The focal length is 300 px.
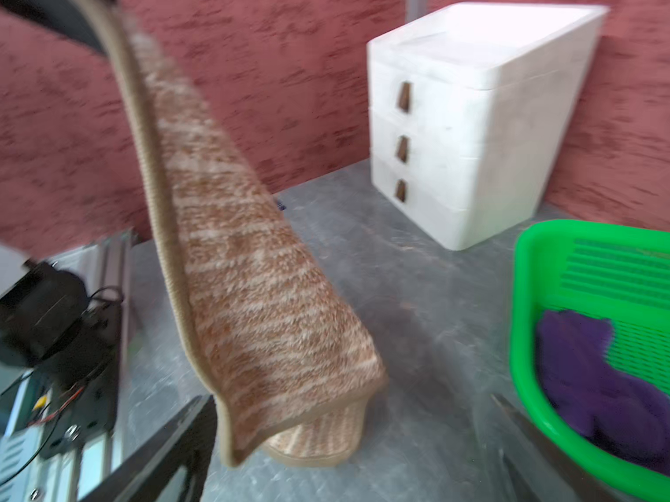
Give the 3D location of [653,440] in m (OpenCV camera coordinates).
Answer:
(0.264, 0.146, 0.241)

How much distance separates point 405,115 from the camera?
0.468 metres

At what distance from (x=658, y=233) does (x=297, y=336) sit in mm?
423

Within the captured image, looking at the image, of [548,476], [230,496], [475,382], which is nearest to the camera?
[548,476]

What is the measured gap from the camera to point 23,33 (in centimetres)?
43.6

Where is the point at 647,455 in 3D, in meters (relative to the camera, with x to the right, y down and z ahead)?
(0.258, 0.157, 0.241)

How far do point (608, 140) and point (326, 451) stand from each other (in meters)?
0.571

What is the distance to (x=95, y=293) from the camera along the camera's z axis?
1.674 feet

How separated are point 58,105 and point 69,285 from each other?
345mm

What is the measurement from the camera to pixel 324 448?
239 mm

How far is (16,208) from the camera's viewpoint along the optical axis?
0.543 m

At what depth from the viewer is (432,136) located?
42.7 centimetres

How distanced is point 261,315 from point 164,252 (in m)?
0.062

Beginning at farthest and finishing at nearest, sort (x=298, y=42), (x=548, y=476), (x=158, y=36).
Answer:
(x=298, y=42) > (x=158, y=36) > (x=548, y=476)

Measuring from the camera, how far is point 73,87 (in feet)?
1.610

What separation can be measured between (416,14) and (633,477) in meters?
0.773

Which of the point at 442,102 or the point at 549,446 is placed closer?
the point at 549,446

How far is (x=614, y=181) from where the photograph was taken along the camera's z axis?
460mm

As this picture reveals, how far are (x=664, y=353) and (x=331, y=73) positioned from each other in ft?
2.287

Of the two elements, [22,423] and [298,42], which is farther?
[298,42]

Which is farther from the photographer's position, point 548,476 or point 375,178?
point 375,178

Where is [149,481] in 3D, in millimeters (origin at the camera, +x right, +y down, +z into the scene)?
(-40, 46, 66)

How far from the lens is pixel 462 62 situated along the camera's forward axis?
350 millimetres
